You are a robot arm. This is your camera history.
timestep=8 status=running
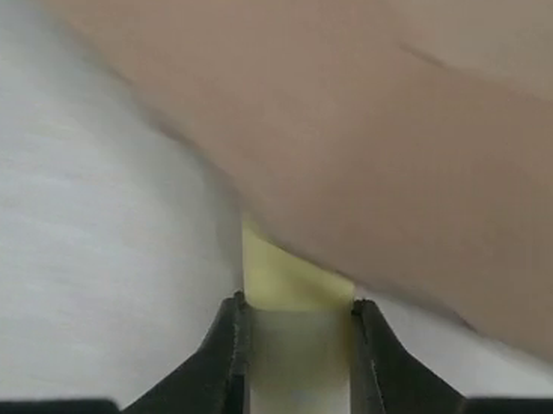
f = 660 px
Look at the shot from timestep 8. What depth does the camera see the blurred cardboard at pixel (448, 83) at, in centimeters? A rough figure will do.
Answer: approx. 14 cm
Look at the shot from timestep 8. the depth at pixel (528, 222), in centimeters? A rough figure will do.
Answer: approx. 14 cm
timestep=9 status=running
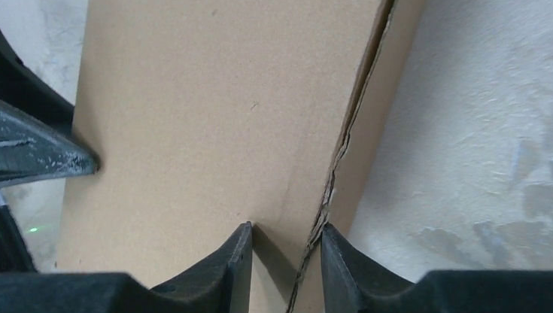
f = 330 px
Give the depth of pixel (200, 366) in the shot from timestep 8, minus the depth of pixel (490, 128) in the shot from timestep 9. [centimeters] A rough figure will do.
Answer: -5 cm
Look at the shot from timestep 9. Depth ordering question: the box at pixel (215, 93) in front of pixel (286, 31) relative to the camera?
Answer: no
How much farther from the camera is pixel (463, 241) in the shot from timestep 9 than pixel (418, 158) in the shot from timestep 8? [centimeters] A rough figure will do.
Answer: 2 cm
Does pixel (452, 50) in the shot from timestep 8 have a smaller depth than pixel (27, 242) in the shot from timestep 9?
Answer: yes
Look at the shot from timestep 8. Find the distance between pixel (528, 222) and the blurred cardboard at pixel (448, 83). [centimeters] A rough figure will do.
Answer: approx. 3 cm
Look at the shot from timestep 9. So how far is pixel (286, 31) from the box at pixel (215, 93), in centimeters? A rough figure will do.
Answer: approx. 4 cm
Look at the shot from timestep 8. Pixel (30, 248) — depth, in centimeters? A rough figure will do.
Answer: approx. 15 cm
